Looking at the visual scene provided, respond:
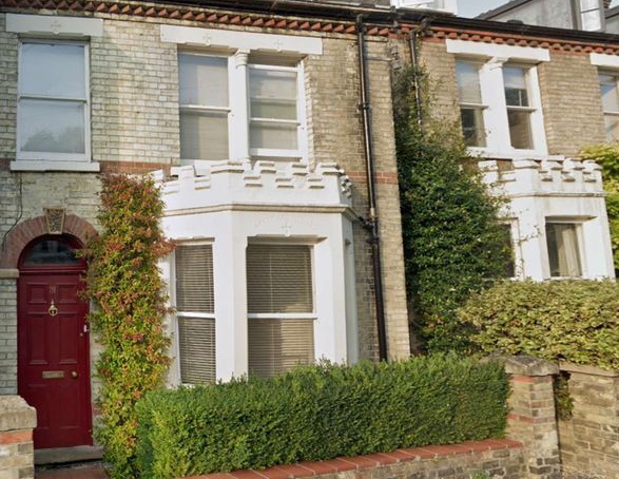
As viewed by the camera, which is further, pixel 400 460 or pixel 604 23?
pixel 604 23

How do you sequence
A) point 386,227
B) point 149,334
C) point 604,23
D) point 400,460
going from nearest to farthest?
point 400,460, point 149,334, point 386,227, point 604,23

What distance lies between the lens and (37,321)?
8305 millimetres

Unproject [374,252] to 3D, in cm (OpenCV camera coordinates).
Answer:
(101, 20, 968)

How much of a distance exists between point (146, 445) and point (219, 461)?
1.20 metres

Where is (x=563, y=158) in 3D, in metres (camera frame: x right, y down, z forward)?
(4.83, -1.53, 11.88)

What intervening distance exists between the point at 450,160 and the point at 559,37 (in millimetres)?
4222

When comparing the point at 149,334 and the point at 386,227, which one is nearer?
the point at 149,334

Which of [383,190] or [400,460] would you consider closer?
[400,460]

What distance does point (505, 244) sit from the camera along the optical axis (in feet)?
36.1

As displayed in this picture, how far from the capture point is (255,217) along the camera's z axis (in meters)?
8.09

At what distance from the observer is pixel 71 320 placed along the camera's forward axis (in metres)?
8.44

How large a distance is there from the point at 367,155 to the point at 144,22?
3.94m

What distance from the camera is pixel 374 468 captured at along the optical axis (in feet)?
19.9

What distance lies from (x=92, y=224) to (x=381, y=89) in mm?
5099

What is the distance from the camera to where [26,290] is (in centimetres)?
832

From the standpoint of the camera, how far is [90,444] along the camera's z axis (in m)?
8.28

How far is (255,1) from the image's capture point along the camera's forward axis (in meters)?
9.71

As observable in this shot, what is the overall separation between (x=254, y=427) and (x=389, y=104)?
632cm

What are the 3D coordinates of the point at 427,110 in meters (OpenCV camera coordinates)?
(2.13, -2.33, 11.25)

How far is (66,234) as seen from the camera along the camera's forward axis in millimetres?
8446

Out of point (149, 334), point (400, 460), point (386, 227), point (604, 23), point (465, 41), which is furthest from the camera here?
point (604, 23)

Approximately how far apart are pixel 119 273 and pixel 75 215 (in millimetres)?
1064
